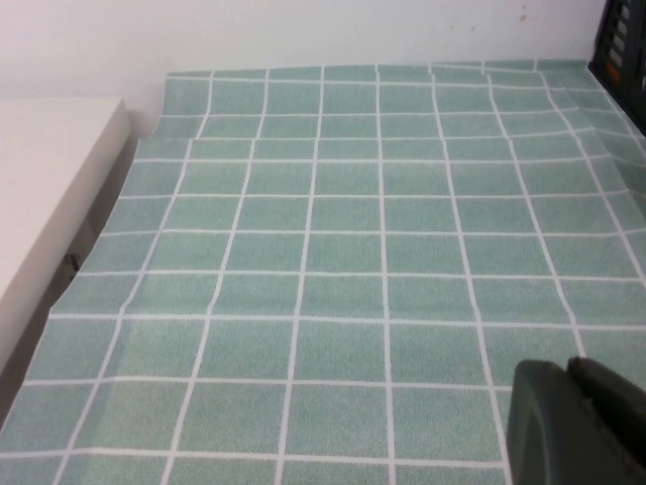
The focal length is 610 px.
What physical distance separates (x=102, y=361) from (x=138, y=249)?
0.091 meters

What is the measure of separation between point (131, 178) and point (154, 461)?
0.240 metres

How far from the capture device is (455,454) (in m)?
0.277

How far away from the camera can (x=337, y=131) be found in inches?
19.57

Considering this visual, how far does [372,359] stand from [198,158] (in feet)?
0.770

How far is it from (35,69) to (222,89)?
17.3 cm

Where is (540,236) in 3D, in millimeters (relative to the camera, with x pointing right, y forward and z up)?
(135, 388, 7)

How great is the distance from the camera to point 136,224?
413 mm

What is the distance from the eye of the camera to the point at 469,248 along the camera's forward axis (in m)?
0.383

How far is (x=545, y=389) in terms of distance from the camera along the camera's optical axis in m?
0.100

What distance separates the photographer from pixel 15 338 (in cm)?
36.8

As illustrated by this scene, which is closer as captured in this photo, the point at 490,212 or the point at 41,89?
the point at 490,212

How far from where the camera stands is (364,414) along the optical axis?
0.962 ft

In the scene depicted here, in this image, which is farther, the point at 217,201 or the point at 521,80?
the point at 521,80

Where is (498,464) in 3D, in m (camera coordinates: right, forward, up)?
(0.076, 0.272, -0.095)

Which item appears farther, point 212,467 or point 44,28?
point 44,28

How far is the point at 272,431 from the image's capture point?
288 millimetres
